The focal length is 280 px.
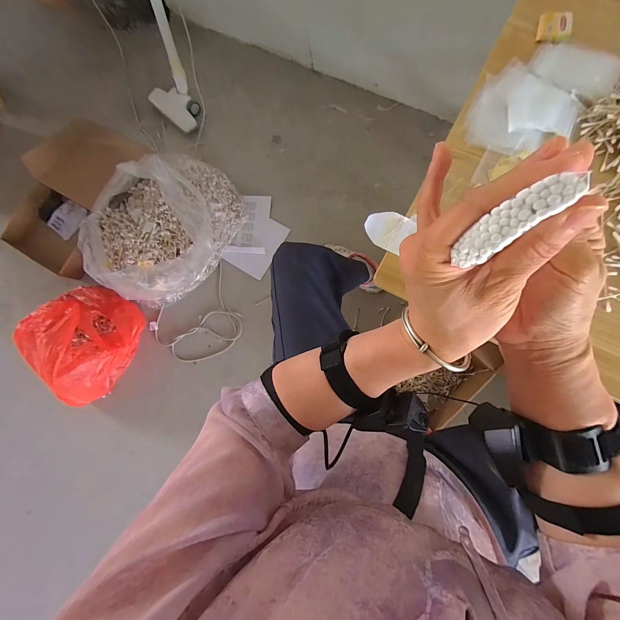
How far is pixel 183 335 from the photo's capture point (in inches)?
41.22

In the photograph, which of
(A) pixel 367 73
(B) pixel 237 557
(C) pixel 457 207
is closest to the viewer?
(C) pixel 457 207

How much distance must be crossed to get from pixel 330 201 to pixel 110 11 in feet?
4.367

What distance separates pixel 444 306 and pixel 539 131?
502 mm

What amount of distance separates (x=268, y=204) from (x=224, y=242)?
0.726ft

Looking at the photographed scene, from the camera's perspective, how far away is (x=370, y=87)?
102.0cm

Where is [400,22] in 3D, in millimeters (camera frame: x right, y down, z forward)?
(268, -850, 833)

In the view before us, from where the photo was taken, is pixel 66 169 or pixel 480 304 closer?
pixel 480 304

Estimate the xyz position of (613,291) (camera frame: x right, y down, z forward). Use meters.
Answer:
(0.464, -0.028, 0.430)

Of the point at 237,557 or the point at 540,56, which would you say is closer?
the point at 237,557

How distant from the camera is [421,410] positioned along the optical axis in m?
0.246

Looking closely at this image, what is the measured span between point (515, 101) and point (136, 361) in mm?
1291

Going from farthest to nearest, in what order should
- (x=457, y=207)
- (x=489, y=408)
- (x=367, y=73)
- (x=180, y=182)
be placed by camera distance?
(x=367, y=73)
(x=180, y=182)
(x=489, y=408)
(x=457, y=207)

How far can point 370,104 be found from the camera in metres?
1.021

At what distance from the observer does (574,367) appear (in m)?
0.208

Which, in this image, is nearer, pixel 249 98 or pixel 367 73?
pixel 367 73

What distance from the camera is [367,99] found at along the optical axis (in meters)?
1.026

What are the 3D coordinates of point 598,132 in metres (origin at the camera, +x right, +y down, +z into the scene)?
(0.454, -0.279, 0.442)

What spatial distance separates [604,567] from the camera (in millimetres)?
209

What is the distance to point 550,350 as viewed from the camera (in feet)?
0.690

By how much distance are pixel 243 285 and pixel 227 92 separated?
761 mm

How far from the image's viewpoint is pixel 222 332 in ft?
3.403

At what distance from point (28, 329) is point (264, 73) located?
4.142ft
